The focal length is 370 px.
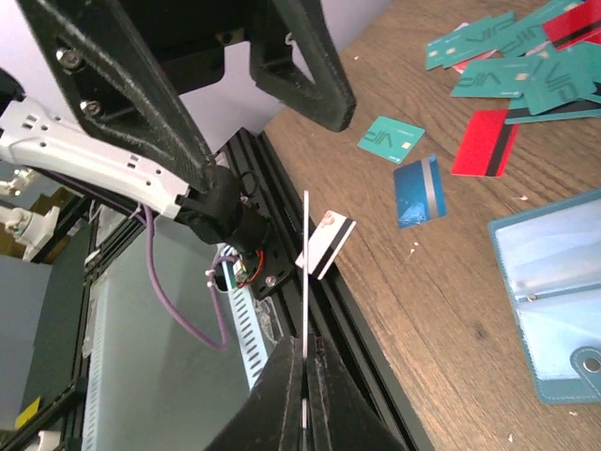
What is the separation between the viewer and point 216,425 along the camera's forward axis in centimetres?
45.3

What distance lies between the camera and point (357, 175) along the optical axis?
0.49m

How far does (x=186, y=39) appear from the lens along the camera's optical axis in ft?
0.53

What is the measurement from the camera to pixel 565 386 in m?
0.26

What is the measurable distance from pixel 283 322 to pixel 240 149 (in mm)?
391

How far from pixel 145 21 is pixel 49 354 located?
103.2cm

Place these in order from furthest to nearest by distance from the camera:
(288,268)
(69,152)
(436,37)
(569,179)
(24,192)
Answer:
(24,192)
(436,37)
(288,268)
(69,152)
(569,179)

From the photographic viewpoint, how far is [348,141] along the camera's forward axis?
0.54 metres

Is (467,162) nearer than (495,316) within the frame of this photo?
No

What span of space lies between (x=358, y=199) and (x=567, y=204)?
0.22m

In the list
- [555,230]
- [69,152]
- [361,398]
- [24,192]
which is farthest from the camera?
[24,192]

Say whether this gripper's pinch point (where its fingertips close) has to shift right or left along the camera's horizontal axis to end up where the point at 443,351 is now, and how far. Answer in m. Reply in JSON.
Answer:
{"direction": "right", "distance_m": 0.130}

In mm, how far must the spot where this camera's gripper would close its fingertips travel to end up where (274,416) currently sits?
38

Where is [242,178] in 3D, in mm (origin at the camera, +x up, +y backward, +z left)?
(87, -676, 103)

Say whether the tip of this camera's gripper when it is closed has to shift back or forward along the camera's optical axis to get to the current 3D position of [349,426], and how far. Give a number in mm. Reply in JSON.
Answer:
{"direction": "back", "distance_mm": 40}

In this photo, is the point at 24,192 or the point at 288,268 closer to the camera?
the point at 288,268

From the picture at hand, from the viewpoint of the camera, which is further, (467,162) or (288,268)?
(288,268)

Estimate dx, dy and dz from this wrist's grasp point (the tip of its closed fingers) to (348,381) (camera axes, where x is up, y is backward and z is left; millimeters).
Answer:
(5, 27, -8)

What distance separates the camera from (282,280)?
48.1 centimetres

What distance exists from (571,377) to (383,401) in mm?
155

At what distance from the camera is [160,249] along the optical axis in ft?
2.46

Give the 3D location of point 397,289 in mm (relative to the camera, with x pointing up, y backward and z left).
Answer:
(-68, -385, -104)

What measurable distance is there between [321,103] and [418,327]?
27.7cm

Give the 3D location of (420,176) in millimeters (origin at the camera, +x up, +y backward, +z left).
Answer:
(58, -430, -143)

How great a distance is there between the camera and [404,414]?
1.072 feet

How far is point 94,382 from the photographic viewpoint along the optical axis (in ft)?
2.24

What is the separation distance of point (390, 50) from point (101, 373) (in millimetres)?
761
